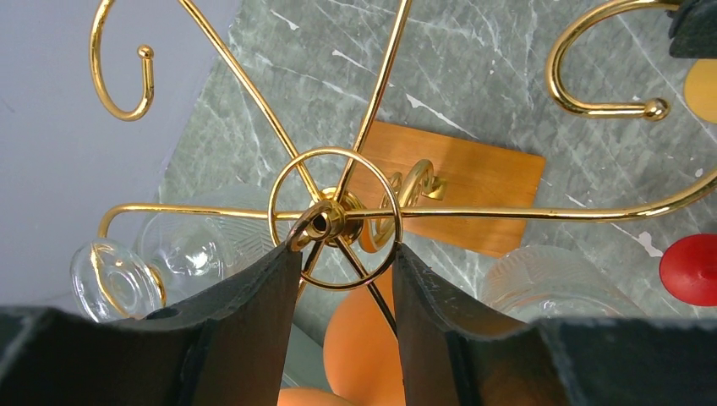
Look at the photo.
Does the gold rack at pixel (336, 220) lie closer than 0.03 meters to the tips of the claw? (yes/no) yes
